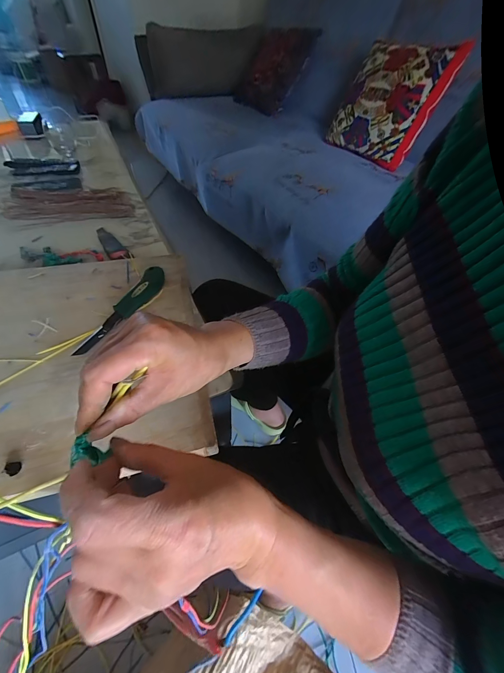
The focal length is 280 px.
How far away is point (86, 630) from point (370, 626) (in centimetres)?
17.3

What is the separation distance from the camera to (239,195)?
3.376ft

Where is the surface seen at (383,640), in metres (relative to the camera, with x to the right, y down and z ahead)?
(0.086, 0.198, 0.185)

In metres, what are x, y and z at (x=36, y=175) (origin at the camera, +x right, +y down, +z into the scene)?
(-0.621, -0.463, 0.818)

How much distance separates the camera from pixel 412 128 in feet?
3.25

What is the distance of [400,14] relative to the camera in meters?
1.05

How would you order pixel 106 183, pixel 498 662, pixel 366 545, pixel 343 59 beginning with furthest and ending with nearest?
pixel 343 59
pixel 106 183
pixel 366 545
pixel 498 662

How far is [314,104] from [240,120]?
0.38 metres

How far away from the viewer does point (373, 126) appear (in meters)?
1.04

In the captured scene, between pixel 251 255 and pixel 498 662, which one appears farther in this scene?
pixel 251 255

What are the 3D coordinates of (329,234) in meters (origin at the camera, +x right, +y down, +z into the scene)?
(0.217, -0.285, 0.796)

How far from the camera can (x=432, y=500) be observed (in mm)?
161

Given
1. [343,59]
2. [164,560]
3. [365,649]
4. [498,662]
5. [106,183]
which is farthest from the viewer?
[343,59]

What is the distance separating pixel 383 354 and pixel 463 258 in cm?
8.4

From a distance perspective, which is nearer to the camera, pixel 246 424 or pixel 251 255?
pixel 246 424

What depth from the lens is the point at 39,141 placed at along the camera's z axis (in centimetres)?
102.8

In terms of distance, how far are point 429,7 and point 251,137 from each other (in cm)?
71.9

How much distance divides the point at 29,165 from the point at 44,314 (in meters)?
0.70

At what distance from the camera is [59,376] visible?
1.219 ft

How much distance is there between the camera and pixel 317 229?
80.6 centimetres

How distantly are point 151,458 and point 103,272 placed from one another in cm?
43.0

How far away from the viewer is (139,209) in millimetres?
728

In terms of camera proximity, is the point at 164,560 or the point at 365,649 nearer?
the point at 164,560
